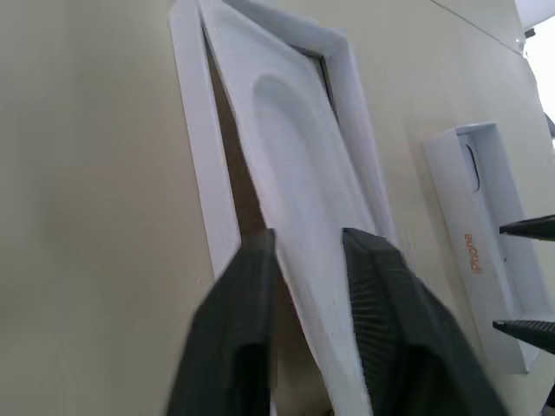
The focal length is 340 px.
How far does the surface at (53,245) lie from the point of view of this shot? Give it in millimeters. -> about 97 millimeters
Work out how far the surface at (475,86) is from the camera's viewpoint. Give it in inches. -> about 14.0 inches
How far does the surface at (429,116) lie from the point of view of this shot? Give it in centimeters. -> about 27.4 centimeters
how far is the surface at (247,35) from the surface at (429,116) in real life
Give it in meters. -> about 0.185 meters
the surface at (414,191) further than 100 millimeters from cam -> yes
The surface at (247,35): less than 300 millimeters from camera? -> yes
